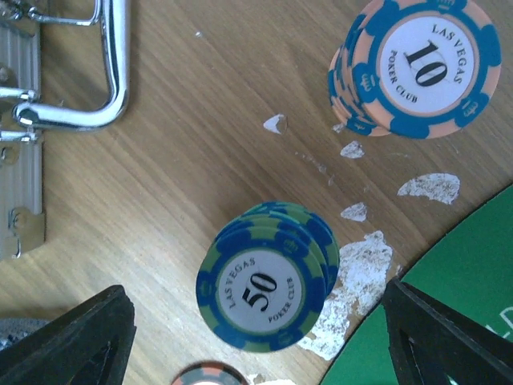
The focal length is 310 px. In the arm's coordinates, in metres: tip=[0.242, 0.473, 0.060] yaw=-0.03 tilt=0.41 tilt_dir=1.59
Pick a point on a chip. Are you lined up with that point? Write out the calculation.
Chip: pixel (260, 286)
Spot straight below the gripper: (259, 301)
Offset right in the picture ≈ 0.000 m
Offset up in the picture ≈ 0.005 m
Picture right, in the arm's axes = (cos(yaw), sin(yaw)) = (cos(-0.03), sin(-0.03)) = (1.000, -0.030)
Picture up, in the arm's axes = (-sin(yaw), cos(yaw)) = (0.030, 1.000)
Move = offset right × picture right + offset up × picture up = 0.000 × (1.000, -0.030) + 0.005 × (0.030, 1.000) = (0.000, 0.005) m
New position = tip + move = (0.242, 0.473) + (0.000, 0.005) = (0.242, 0.478) m
Length of the move = √(0.000² + 0.005²) = 0.005 m
Lined up (within 0.02 m)? 0.005 < 0.02, so yes
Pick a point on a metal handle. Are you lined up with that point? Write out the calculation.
Metal handle: pixel (33, 115)
Spot straight below the gripper: (259, 301)
Offset right in the picture ≈ -0.082 m
Offset up in the picture ≈ 0.061 m
Picture right, in the arm's axes = (cos(yaw), sin(yaw)) = (cos(-0.03), sin(-0.03)) = (1.000, -0.030)
Picture up, in the arm's axes = (-sin(yaw), cos(yaw)) = (0.030, 1.000)
Move = offset right × picture right + offset up × picture up = -0.082 × (1.000, -0.030) + 0.061 × (0.030, 1.000) = (-0.080, 0.063) m
New position = tip + move = (0.242, 0.473) + (-0.080, 0.063) = (0.162, 0.536) m
Length of the move = √((-0.080)² + 0.063²) = 0.102 m
Lined up (within 0.02 m)? 0.102 ≥ 0.02, so no
